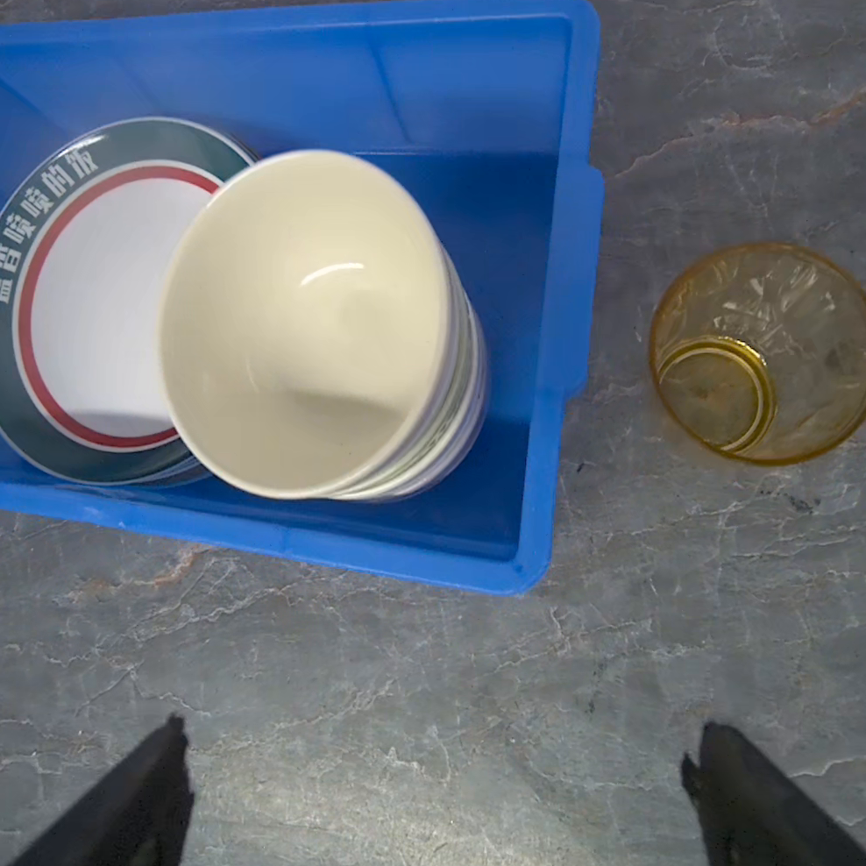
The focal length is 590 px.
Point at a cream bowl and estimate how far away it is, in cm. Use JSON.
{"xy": [307, 308], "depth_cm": 25.1}
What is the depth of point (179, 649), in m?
0.352
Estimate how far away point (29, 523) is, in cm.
38.8
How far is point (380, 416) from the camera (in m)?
0.243
